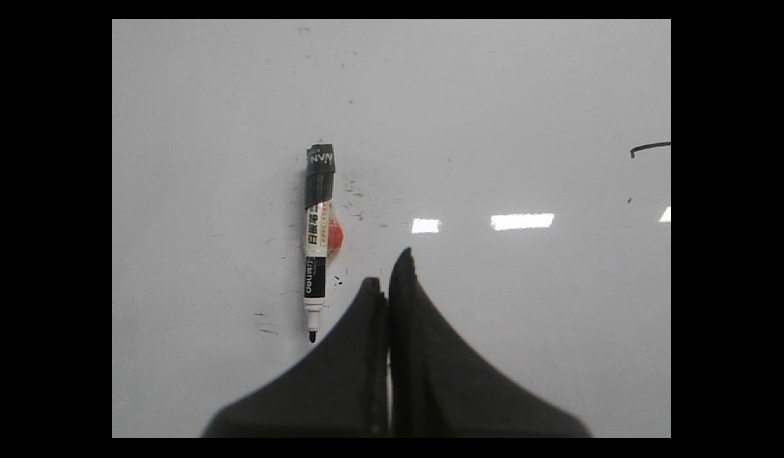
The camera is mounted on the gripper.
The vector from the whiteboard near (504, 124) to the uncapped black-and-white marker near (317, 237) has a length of 6.7 in.
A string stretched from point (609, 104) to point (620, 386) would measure 8.5 in.
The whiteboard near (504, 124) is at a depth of 13.3 in.
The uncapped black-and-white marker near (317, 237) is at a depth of 11.4 in.
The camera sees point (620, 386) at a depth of 12.8 in.
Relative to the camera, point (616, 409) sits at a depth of 12.7 in.
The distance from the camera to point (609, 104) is 13.6 in.
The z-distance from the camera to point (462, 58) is 13.2 in.
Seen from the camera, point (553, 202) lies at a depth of 13.2 in.
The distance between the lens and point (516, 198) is 13.1 in.
